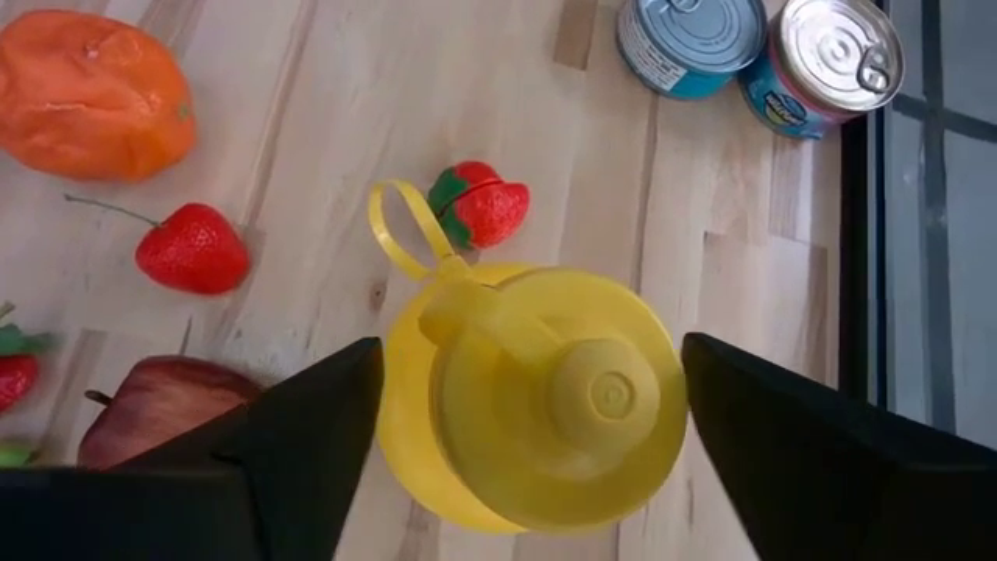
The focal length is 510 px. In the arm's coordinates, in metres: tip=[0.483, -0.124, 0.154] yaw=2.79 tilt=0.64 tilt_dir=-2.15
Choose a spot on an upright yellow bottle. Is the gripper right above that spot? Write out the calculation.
Upright yellow bottle: at (530, 388)
Spot straight below the gripper: (545, 363)
Offset right in the image ≈ -0.009 m
Offset up in the image ≈ -0.007 m
Image right, in the arm's axes = (cos(yaw), sin(yaw)) = (cos(2.79), sin(2.79)) = (-0.939, 0.344)
Image up, in the arm's axes = (-sin(yaw), cos(yaw)) = (-0.344, -0.939)
Move = offset right × image right + offset up × image up = -0.009 × (-0.939, 0.344) + (-0.007) × (-0.344, -0.939) = (0.011, 0.003) m
Goal = tip + move = (0.483, -0.124) + (0.011, 0.003) = (0.494, -0.121) m
Distance to move = √(0.011² + 0.003²) = 0.011 m
Lined up (within 0.02 m)? 0.011 < 0.02, so yes
